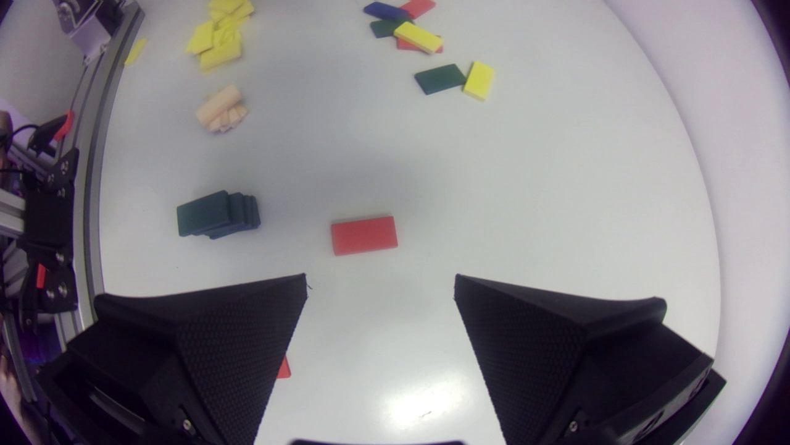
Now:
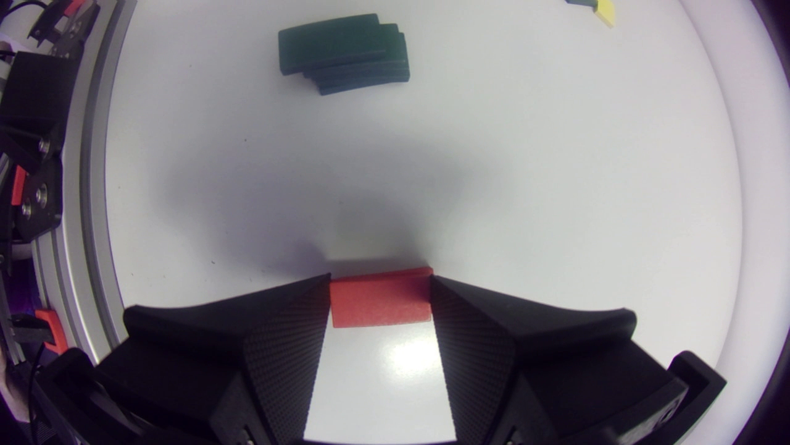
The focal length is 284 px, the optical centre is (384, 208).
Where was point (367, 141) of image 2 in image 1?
[240, 270]
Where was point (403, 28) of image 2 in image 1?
[261, 179]
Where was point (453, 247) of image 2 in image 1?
[298, 336]
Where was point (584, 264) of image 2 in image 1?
[426, 347]
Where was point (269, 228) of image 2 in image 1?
hidden
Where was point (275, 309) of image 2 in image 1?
on the gripper
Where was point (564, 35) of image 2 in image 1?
[411, 138]
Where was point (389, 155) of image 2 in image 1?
[252, 278]
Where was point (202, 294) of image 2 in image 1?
hidden
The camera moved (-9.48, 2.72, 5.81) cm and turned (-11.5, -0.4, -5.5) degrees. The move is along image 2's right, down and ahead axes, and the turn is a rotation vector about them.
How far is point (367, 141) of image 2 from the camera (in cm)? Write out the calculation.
Match in image 1: (240, 270)
Lens distortion: too large to triangulate
Depth by eye ≈ 12.5 cm
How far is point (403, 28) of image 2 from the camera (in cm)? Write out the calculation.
Match in image 1: (261, 179)
Lens distortion: too large to triangulate
Depth by eye ≈ 12.7 cm
